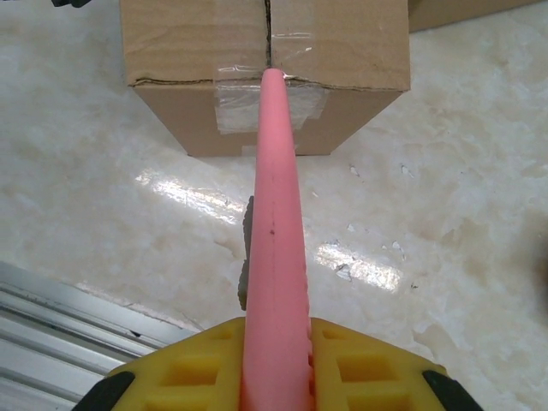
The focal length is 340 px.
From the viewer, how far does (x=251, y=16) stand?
152mm

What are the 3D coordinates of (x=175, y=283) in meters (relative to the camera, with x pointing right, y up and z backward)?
(-0.090, -0.068, -0.305)

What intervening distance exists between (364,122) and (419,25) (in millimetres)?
188

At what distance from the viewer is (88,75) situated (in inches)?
12.06

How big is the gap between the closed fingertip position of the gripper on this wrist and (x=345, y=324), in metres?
0.24

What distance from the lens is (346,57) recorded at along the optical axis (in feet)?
0.51

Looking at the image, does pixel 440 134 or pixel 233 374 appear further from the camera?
pixel 440 134

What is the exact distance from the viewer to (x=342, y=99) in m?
0.17

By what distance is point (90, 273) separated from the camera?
0.982 ft

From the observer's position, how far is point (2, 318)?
287mm

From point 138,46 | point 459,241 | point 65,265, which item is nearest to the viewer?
point 138,46

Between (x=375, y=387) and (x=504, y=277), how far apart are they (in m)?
0.34

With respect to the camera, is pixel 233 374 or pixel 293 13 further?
pixel 293 13

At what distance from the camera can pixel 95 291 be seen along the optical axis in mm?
299

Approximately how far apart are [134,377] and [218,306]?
0.825ft

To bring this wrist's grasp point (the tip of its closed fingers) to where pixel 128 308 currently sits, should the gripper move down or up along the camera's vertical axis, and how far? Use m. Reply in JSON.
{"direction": "down", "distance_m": 0.054}

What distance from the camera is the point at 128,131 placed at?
30.7cm

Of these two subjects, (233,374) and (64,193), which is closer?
(233,374)

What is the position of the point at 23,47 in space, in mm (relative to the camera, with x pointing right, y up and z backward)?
(-227, 147, -303)

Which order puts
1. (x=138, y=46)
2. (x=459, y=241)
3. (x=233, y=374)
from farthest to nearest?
(x=459, y=241) > (x=138, y=46) > (x=233, y=374)

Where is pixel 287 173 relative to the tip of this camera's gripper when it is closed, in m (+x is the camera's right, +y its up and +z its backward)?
(0.003, 0.046, -0.004)

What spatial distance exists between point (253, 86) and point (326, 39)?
40mm

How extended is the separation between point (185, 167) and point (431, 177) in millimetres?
236

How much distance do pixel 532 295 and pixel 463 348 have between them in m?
0.09

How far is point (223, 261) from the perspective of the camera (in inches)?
12.17

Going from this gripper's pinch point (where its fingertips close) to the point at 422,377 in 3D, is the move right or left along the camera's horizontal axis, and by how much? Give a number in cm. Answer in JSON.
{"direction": "right", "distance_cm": 2.7}

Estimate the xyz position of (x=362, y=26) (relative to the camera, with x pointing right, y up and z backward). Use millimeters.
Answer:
(41, 85, -156)
